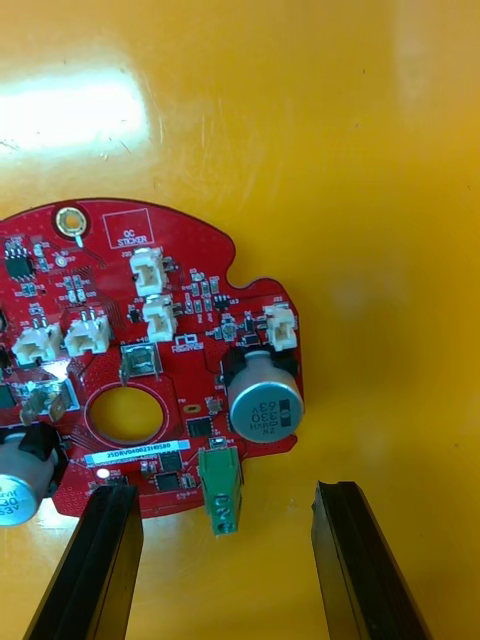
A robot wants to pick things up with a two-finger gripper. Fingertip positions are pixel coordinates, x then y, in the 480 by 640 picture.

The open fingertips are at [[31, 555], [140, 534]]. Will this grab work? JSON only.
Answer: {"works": false, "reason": "misses"}

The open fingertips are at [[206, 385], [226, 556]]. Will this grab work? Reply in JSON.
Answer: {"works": false, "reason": "blocked"}

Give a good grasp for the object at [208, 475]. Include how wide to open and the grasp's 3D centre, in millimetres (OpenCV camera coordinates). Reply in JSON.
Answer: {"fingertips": [[160, 488], [277, 473]], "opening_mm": 32, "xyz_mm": [-3, 46, 107]}

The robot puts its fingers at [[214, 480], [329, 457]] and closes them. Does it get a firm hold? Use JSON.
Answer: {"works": false, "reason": "misses"}

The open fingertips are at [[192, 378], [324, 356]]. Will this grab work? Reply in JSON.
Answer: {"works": true}

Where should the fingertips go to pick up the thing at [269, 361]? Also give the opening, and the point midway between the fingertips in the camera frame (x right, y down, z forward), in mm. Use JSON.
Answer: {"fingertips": [[173, 375], [341, 349]], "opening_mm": 40, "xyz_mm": [7, 12, 92]}

